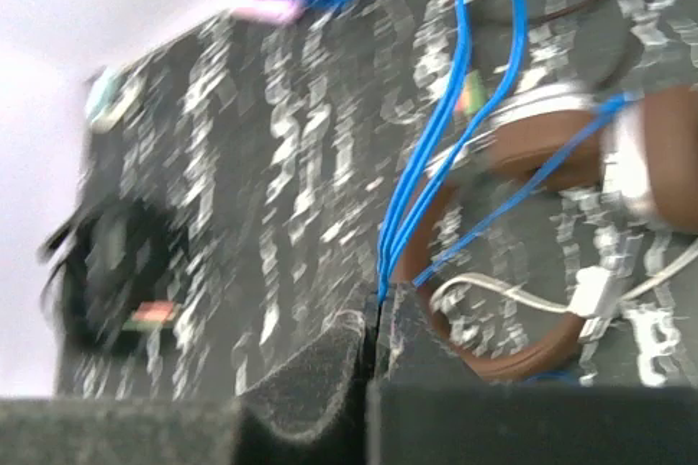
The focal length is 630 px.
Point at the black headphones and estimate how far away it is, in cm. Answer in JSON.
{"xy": [128, 242], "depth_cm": 61.1}
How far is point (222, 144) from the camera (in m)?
0.64
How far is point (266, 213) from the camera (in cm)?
57.5
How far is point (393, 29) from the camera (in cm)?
52.5
